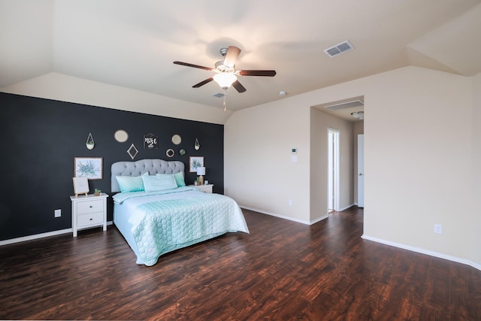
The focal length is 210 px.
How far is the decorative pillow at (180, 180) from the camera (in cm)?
498.0
